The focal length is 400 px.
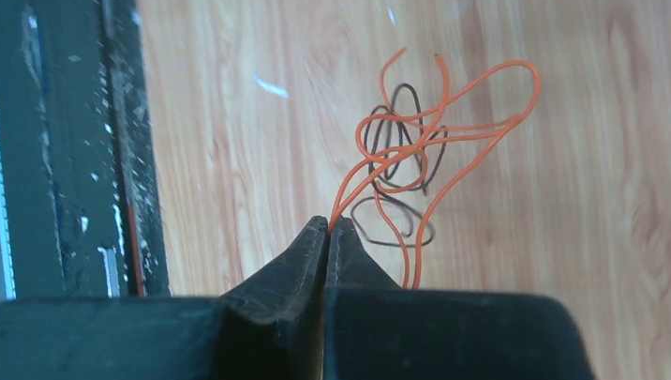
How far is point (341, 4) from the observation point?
30.1 centimetres

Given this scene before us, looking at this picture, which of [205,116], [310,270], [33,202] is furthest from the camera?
[33,202]

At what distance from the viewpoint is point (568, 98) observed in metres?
0.269

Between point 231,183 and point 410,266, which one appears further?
point 231,183

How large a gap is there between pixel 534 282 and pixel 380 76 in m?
0.183

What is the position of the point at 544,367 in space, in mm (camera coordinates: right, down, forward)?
(16, 13, 30)

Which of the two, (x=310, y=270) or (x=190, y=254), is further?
(x=190, y=254)

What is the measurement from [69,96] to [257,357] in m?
0.393

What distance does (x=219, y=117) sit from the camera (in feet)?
1.073

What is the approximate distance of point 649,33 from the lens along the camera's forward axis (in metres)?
0.256

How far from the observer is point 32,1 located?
357 mm

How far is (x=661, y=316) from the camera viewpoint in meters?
0.261

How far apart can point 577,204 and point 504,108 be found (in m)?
0.082

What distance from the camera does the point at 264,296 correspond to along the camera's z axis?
79 mm

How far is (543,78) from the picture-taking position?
27.1 centimetres

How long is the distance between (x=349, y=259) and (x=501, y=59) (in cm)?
23.5

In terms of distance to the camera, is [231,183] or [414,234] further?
[231,183]

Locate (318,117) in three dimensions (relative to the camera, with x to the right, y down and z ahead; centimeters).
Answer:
(-1.3, -5.5, 30.9)

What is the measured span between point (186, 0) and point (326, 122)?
15.9 centimetres

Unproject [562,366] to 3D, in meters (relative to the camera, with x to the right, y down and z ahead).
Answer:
(0.017, 0.013, 0.030)

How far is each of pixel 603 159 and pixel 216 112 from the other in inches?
11.32

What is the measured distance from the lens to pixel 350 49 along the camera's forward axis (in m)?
0.301

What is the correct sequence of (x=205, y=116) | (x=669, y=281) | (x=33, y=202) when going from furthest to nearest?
(x=33, y=202) > (x=205, y=116) > (x=669, y=281)
